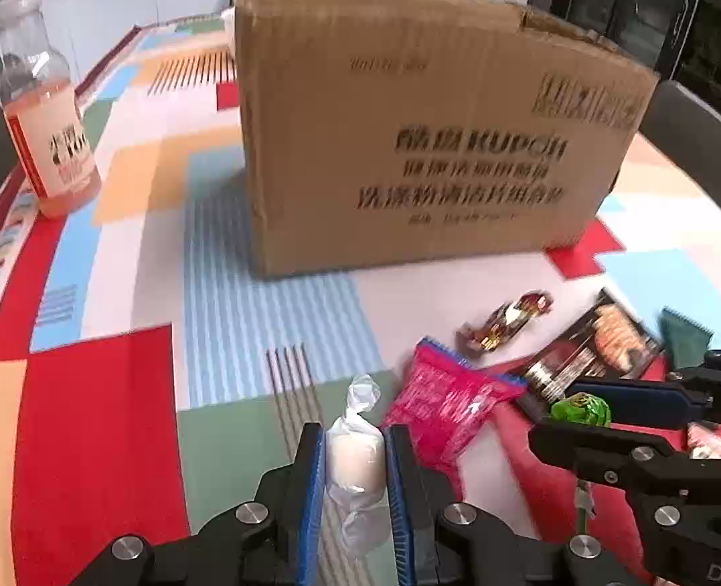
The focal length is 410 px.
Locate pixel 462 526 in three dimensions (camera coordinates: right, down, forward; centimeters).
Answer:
(2.1, 4.7, 7.3)

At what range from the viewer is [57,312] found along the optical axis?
211 millimetres

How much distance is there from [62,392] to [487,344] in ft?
0.764

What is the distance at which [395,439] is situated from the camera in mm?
112

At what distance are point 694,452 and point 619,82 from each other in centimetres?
21.5

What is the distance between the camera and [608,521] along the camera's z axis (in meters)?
0.154

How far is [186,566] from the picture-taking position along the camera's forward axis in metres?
0.060

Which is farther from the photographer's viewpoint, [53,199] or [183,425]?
[53,199]

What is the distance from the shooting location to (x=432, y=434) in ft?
0.508

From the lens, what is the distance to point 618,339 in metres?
0.213

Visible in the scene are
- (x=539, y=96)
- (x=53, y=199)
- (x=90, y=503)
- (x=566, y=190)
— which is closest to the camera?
(x=90, y=503)

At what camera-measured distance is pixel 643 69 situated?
0.168 meters

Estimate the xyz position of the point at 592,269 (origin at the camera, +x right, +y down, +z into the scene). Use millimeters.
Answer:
(175, -21, 278)

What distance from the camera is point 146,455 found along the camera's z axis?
6.40 inches

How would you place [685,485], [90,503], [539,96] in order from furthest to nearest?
[539,96], [90,503], [685,485]

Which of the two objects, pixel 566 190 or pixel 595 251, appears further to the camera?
pixel 595 251

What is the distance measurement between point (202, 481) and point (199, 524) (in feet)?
0.067

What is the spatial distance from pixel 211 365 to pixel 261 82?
137mm

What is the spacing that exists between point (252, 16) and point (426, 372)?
6.42 inches

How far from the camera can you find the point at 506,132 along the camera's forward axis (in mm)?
191

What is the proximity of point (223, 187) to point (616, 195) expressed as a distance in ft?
1.247

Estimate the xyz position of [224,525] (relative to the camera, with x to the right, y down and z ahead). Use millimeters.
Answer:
(-28, 47, 71)

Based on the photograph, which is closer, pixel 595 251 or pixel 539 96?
pixel 539 96
